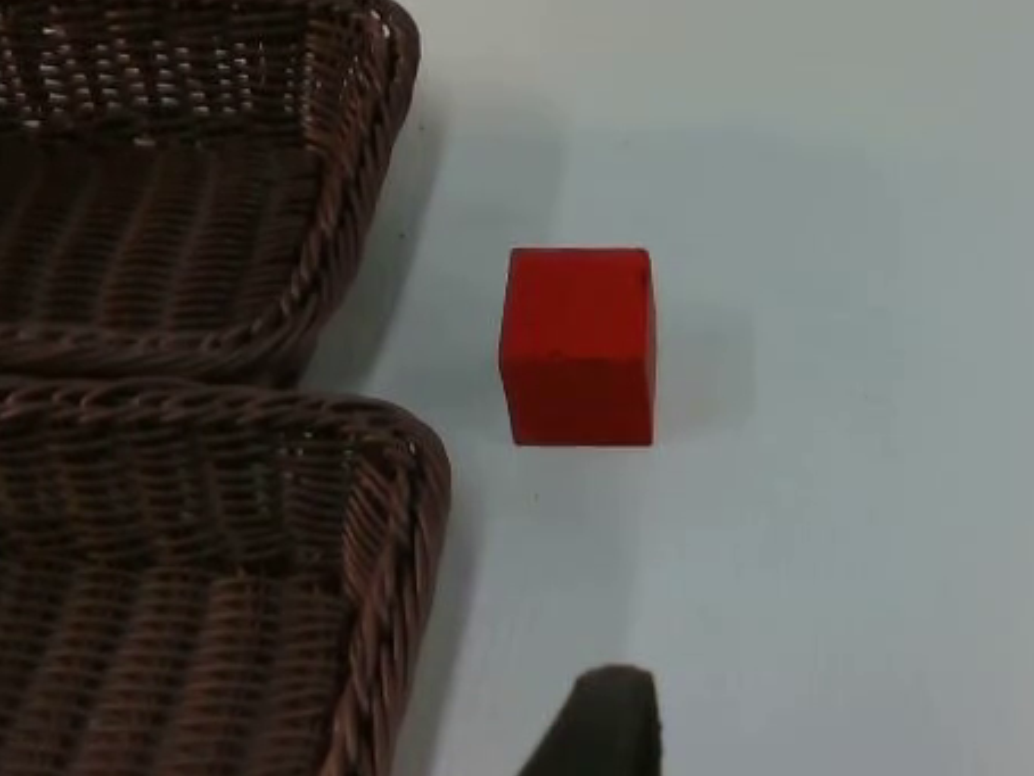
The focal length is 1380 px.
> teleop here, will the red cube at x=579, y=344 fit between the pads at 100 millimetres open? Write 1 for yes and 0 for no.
1
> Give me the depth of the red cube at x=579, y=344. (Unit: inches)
Around 17.6 inches
